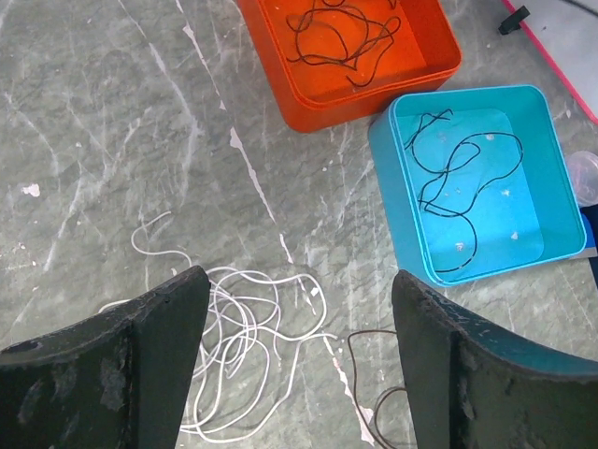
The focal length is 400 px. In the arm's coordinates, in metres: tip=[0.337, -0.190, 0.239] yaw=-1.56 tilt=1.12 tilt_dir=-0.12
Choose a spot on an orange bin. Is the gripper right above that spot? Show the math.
Orange bin: pixel (304, 103)
Where the gripper would land: (244, 299)
Offset right in the picture ≈ 0.040 m
Offset up in the picture ≈ 0.170 m
Picture right, in the arm's axes = (cos(yaw), sin(yaw)) = (cos(-1.56), sin(-1.56)) = (0.011, -1.000)
Picture up, in the arm's axes = (-sin(yaw), cos(yaw)) = (1.000, 0.011)
Move = offset right * picture right + offset up * picture up = 0.040 * (0.011, -1.000) + 0.170 * (1.000, 0.011) = (0.170, -0.038) m
New position = tip + move = (0.337, -0.190) + (0.170, -0.038) = (0.507, -0.228) m
Distance to move = sqrt(0.170^2 + (-0.038)^2) = 0.174 m
Lined up (within 0.02 m)? 0.174 >= 0.02, so no
